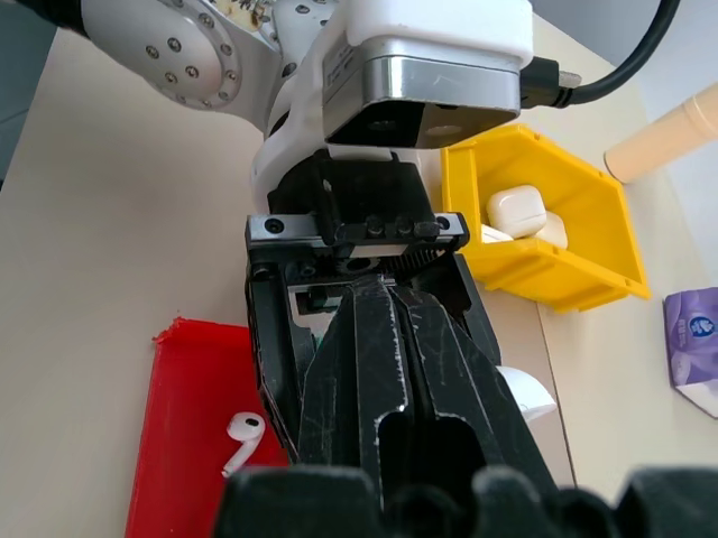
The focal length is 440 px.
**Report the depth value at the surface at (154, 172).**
10.2 in

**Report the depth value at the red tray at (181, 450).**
8.1 in

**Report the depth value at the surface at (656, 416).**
16.4 in

